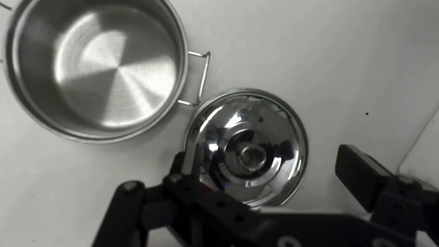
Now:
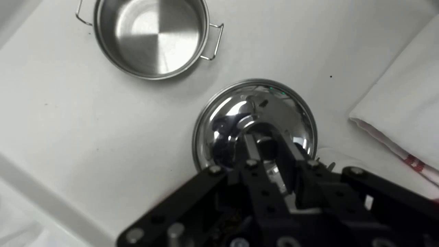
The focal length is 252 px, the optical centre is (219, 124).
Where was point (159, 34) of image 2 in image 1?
[119, 67]
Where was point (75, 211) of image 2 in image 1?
out of view
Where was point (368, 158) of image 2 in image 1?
hidden
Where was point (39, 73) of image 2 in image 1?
out of view
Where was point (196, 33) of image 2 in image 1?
[171, 61]
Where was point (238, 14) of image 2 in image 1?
[231, 31]
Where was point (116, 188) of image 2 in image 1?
out of view
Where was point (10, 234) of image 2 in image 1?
out of view
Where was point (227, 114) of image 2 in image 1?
hidden
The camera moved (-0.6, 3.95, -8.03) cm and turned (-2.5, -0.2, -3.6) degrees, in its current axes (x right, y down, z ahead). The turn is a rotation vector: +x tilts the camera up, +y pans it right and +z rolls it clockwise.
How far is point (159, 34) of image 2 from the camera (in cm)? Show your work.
In image 1: (119, 67)
Lens distortion: small
With the camera's turn undone = (119, 67) rotated by (2.5, 0.2, 3.6) degrees = (123, 49)
Shift in x = 123 − 159 = -36 px
Pixels from centre = 123 − 219 = -96 px
Depth = (focal length × move right − pixels from centre × move ahead) / shift = (252 × (-0.6) − (-96) × (-8.03)) / (-36) = (-151.2 − 770.88) / (-36) = -922.08 / (-36) = 25.6 cm
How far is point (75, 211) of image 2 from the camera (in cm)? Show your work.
In image 1: out of view, so can't triangulate
Depth ≈ 26.7 cm
